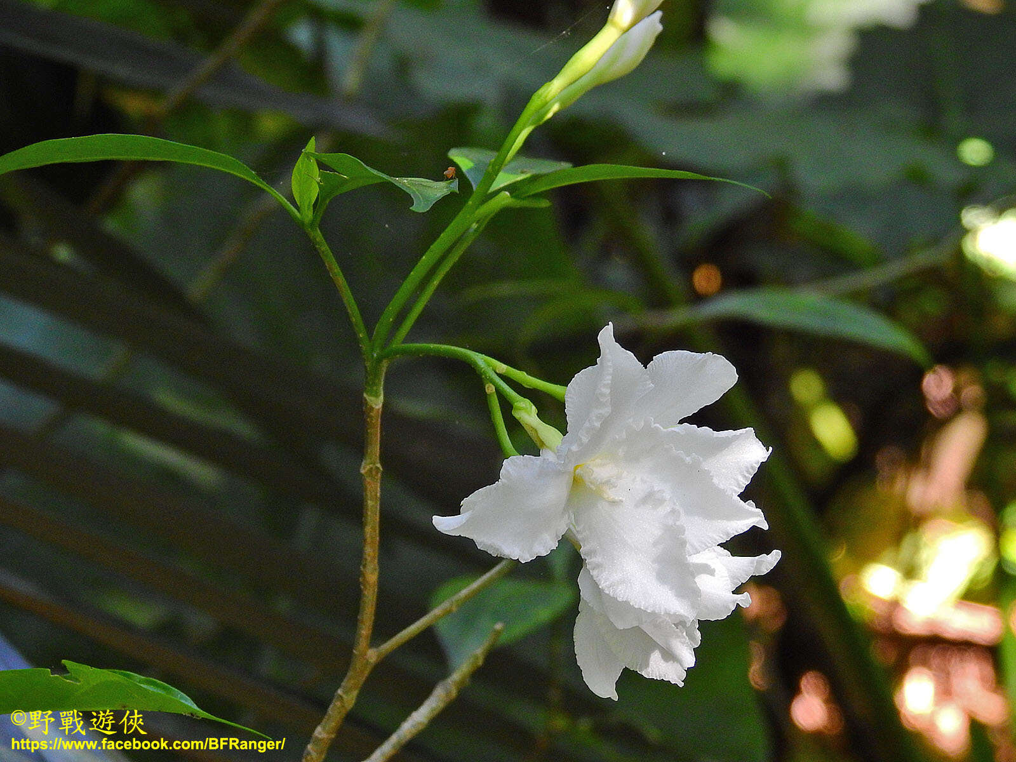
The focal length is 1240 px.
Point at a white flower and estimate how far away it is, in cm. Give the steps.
Position in the image: (632, 508)
Endpoints: (611, 328), (614, 694)
Span in the image = √((614 − 611)² + (694 − 328)²) = 366 px
Real span ≈ 4.5 cm
Distance = focal length × real span ÷ span in the image = 1240 × 4.5 ÷ 366 = 15.2 cm
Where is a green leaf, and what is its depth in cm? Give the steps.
Position in the image: (609, 174)
Endpoints: (516, 186), (768, 194)
Span in the image = √((768 − 516)² + (194 − 186)²) = 252 px
Real span ≈ 3.2 cm
Distance = focal length × real span ÷ span in the image = 1240 × 3.2 ÷ 252 = 15.7 cm
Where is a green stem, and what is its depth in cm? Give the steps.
Position in the image: (457, 221)
Endpoints: (374, 343), (545, 86)
Span in the image = √((545 − 374)² + (343 − 86)²) = 309 px
Real span ≈ 3.8 cm
Distance = focal length × real span ÷ span in the image = 1240 × 3.8 ÷ 309 = 15.2 cm
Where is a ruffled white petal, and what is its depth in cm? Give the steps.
Position in the image: (633, 529)
Endpoints: (619, 444), (663, 614)
Span in the image = √((663 − 619)² + (614 − 444)²) = 176 px
Real span ≈ 2.1 cm
Distance = focal length × real span ÷ span in the image = 1240 × 2.1 ÷ 176 = 14.8 cm
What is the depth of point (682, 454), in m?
0.149
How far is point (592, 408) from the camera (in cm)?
14.5
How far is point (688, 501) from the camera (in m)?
0.152
